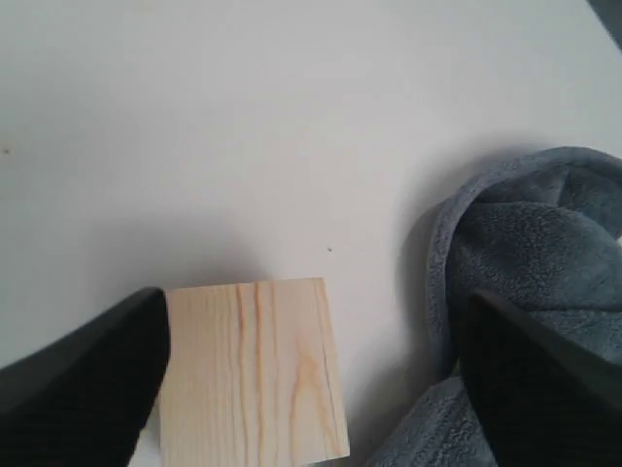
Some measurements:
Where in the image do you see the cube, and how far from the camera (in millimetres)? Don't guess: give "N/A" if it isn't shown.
x=251, y=370, 211 millimeters
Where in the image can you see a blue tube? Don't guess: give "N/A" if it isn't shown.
N/A
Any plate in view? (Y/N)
N
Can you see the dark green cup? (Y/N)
N
